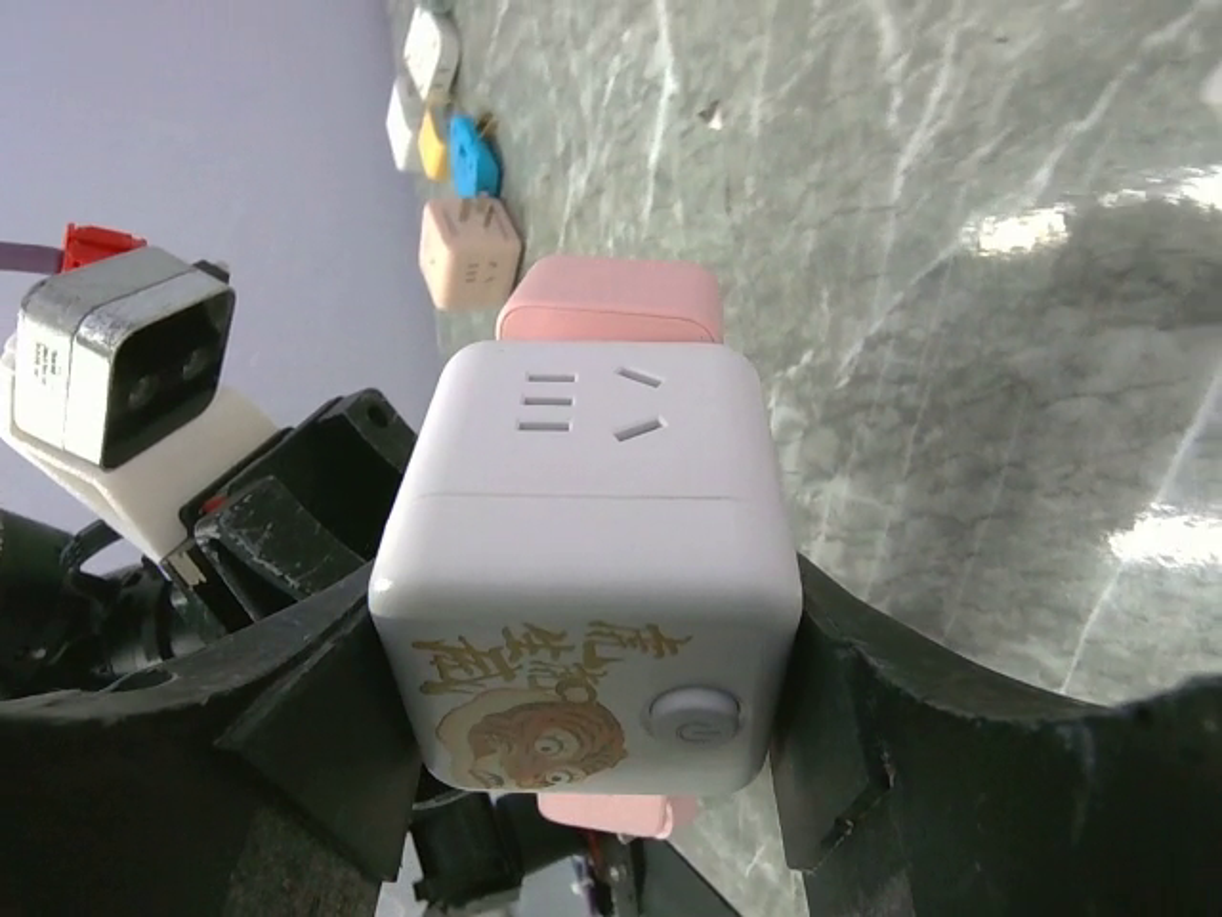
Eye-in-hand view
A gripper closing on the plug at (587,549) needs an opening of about 6 centimetres.
